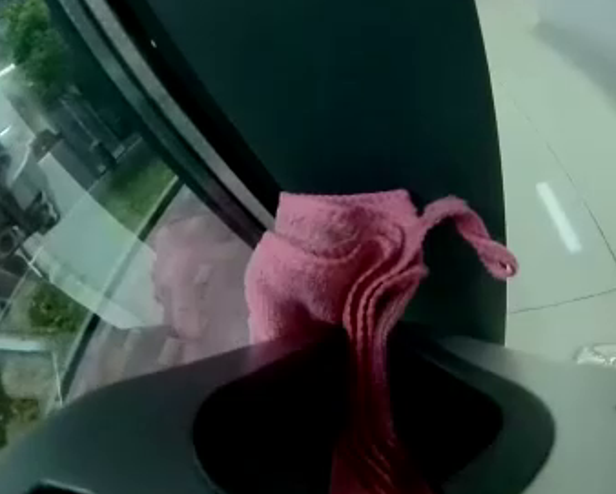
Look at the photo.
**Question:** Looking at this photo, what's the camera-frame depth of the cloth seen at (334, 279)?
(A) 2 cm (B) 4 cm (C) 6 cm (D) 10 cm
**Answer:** (D)

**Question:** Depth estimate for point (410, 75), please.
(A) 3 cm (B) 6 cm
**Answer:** (B)

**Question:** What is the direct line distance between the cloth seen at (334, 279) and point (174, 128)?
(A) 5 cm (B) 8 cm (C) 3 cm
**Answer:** (B)

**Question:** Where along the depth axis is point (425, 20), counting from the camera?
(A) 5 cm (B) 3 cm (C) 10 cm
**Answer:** (A)

